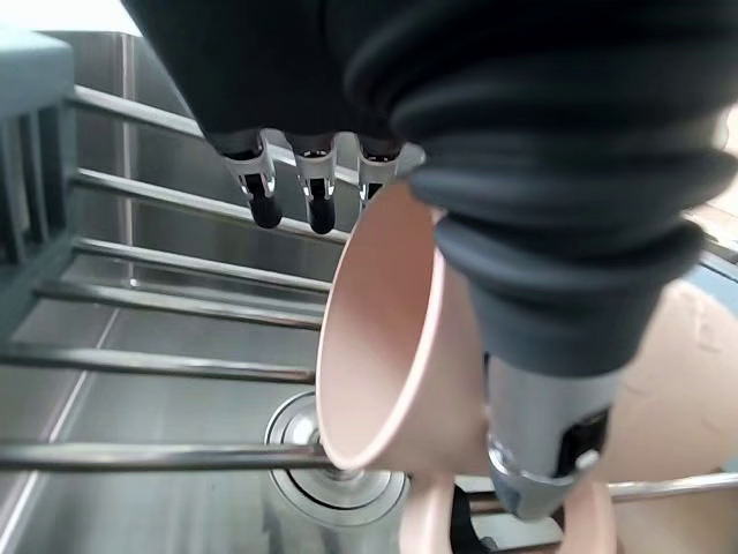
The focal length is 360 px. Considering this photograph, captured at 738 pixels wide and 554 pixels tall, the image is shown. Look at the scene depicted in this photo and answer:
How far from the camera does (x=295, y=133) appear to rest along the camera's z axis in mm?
110

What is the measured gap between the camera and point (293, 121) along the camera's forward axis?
4.03 inches

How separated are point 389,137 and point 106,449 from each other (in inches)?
5.01

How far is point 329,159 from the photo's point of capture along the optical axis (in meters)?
0.15

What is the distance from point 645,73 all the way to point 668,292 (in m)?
0.09

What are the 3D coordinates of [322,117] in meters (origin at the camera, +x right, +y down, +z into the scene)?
(-0.015, -0.050, 0.099)

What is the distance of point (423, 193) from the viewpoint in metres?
0.06

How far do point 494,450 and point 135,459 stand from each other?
103 millimetres

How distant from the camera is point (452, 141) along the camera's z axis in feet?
0.17

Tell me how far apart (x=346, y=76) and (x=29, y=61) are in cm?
11.8

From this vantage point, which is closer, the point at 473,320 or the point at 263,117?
the point at 473,320

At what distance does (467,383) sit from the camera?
0.07m

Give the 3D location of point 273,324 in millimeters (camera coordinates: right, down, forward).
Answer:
(-55, 14, 192)

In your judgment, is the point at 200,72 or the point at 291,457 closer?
the point at 200,72

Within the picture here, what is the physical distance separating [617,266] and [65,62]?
186 millimetres

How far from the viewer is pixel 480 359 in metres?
0.07

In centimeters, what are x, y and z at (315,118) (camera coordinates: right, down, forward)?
(-1.7, -5.0, 10.0)

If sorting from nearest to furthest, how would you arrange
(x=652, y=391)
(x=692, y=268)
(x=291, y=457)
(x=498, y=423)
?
(x=692, y=268) < (x=498, y=423) < (x=652, y=391) < (x=291, y=457)

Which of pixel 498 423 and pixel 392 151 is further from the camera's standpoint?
pixel 392 151

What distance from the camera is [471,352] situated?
69 mm

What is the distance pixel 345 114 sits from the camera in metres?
0.10

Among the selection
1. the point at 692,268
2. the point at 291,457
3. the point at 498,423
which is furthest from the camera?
the point at 291,457
